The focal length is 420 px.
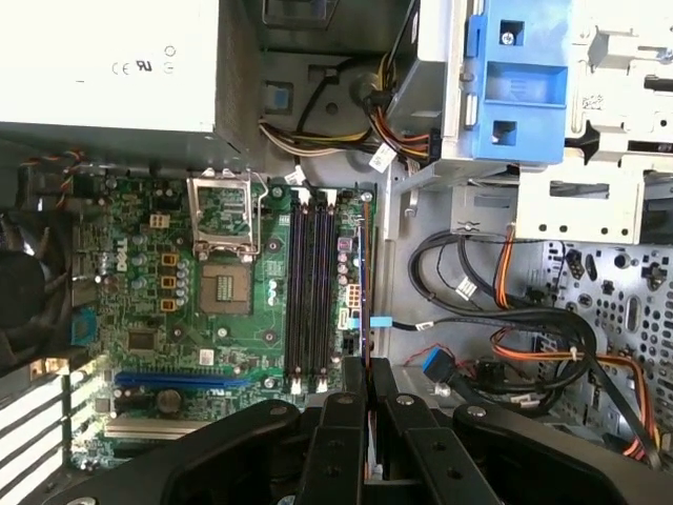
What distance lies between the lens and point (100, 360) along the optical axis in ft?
1.122

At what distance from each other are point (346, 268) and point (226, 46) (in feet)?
0.590

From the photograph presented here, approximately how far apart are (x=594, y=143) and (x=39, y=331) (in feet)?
1.081

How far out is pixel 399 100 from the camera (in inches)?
9.99

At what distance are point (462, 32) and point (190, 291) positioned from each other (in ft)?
0.877

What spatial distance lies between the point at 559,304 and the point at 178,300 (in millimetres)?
307

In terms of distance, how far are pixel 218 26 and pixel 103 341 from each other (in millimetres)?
270

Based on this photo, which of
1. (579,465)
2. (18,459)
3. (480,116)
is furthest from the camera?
(18,459)

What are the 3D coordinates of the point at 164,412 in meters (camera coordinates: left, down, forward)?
(0.145, 0.130, 0.345)

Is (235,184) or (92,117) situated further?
(235,184)

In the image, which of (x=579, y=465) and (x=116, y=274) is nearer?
(x=579, y=465)

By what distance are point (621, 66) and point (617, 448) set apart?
0.193 meters

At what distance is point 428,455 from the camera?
8.7 centimetres

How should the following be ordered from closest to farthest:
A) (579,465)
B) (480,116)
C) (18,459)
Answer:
(579,465) < (480,116) < (18,459)

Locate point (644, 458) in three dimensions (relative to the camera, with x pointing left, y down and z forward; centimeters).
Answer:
(-15.9, 10.4, 21.4)

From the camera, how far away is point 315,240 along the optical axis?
333 millimetres

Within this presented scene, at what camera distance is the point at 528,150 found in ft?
0.606

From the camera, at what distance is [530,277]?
1.195 ft

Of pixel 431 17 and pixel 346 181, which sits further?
pixel 346 181

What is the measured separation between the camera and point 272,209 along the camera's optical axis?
336 mm

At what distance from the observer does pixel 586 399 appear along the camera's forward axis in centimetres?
29.2

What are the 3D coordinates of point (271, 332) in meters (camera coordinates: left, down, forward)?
(0.054, 0.062, 0.344)

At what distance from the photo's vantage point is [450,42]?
0.187 m
